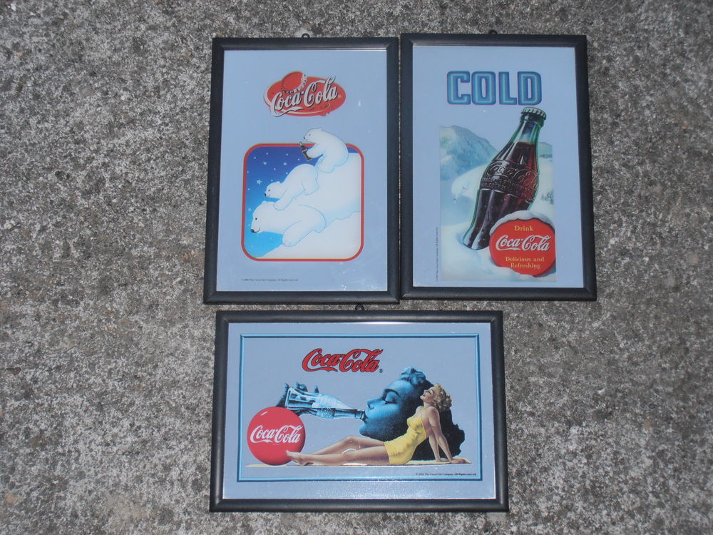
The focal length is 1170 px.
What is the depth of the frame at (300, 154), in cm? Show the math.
Edge pixels: (300, 37), (300, 303)
Actual size ≈ 30.6 cm
Size in pixels = 303 − 37 = 266 px
Distance from the camera = focal length × actual size / size in pixels = 1170 × 30.6 / 266 = 134.6 cm
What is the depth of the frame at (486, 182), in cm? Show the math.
Edge pixels: (493, 31), (493, 301)
Actual size ≈ 31.1 cm
Size in pixels = 301 − 31 = 270 px
Distance from the camera = focal length × actual size / size in pixels = 1170 × 31.1 / 270 = 134.8 cm
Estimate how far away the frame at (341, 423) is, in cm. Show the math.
Edge pixels: (212, 410), (505, 410)
Actual size ≈ 32.1 cm
Size in pixels = 505 − 212 = 293 px
Distance from the camera = focal length × actual size / size in pixels = 1170 × 32.1 / 293 = 128.2 cm
